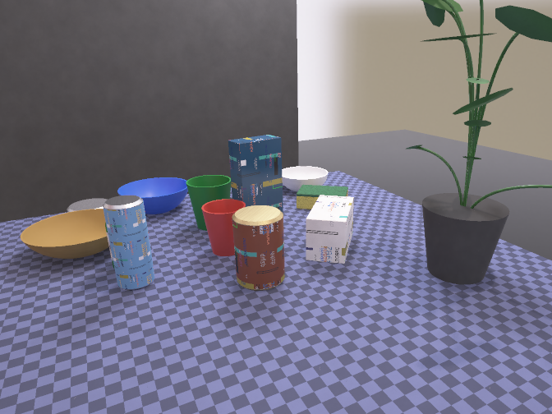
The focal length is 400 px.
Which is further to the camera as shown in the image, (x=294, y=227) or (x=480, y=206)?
(x=294, y=227)

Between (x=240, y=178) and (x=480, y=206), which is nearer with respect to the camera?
(x=480, y=206)

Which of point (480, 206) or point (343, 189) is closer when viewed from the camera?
point (480, 206)

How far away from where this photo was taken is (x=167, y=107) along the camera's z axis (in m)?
1.24

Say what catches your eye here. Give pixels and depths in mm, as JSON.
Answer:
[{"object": "box", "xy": [256, 171], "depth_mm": 717}, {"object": "bowl", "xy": [157, 190], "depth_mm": 987}]

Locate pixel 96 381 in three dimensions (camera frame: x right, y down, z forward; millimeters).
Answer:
(-189, 185, 441)

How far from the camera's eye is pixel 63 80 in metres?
1.11

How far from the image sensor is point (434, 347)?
1.511ft

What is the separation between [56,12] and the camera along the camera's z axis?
1.06 meters

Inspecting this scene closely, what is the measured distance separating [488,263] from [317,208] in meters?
0.28

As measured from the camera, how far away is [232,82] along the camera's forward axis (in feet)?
4.24

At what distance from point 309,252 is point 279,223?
12.4 cm

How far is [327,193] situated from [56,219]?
0.54 meters

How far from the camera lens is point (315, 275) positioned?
2.064 ft

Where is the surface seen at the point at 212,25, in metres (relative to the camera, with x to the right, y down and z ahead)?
(-0.188, -0.543, 1.216)

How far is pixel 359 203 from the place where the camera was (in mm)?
933

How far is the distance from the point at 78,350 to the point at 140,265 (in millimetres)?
142

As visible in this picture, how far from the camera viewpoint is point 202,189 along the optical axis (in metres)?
0.77
